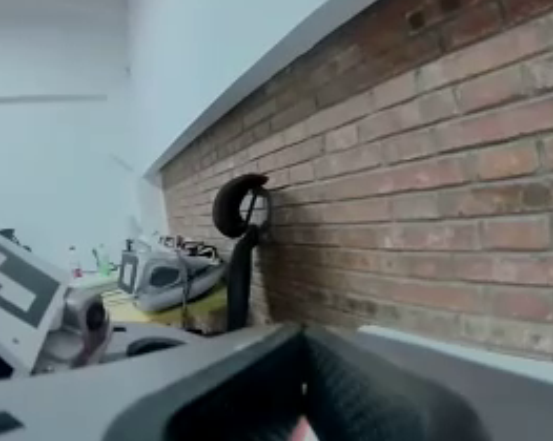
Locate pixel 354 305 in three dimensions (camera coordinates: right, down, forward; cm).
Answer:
(18.5, 21.1, 75.8)

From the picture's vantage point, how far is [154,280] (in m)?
1.085

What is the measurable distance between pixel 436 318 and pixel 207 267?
90.3 centimetres

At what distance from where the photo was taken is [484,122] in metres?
0.414

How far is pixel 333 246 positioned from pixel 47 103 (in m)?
2.335

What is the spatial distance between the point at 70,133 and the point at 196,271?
65.73 inches

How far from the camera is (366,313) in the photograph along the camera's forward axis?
72.5 cm

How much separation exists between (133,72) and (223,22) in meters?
1.649

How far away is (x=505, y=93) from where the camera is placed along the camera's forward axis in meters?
0.374

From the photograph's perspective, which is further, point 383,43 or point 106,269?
point 106,269

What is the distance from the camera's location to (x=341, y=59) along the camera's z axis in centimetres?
64.5

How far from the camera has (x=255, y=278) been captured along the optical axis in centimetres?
119.6

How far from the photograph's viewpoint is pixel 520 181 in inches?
15.23

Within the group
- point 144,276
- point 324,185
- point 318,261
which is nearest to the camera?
point 324,185

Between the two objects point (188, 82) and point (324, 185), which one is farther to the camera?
point (188, 82)

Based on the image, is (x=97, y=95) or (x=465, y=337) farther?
(x=97, y=95)

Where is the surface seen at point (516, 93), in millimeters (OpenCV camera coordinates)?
(349, -180, 361)

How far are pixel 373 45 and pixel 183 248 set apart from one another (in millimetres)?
1005

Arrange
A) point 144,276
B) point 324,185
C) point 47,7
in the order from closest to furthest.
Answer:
1. point 324,185
2. point 144,276
3. point 47,7

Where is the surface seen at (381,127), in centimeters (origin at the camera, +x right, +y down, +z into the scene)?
(20.9, -18.6, 59.4)

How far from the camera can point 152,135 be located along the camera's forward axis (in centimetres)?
173.9

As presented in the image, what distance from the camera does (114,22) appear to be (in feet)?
7.306

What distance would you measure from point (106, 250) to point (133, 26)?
1635 mm
